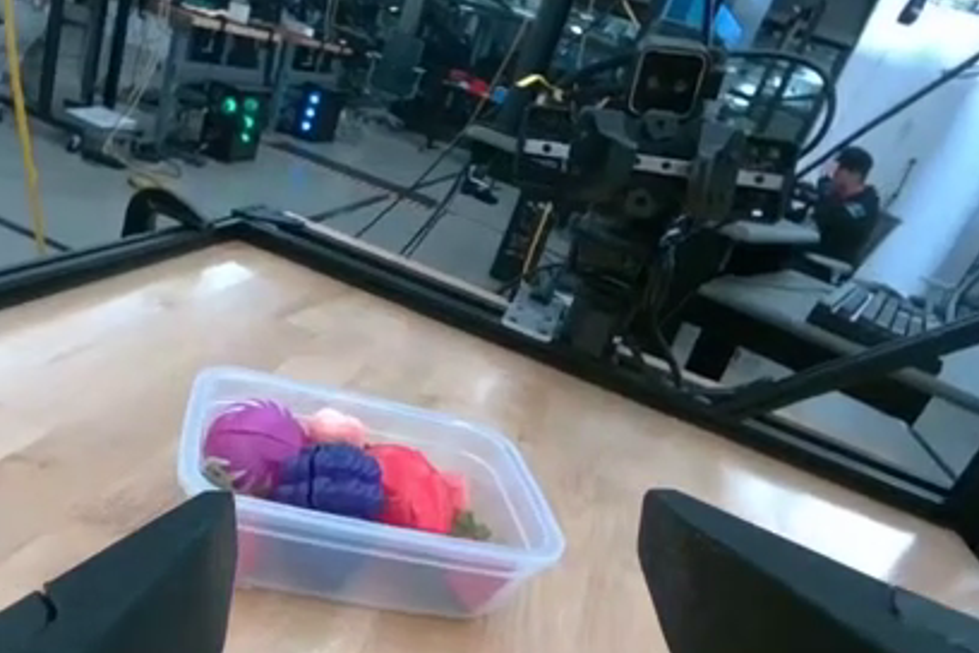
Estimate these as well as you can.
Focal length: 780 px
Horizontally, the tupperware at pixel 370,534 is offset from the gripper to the left.
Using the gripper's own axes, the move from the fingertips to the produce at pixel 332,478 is 0.03 m to the left, 0.10 m down and 0.21 m forward.
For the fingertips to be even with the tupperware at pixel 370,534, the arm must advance 0.18 m.
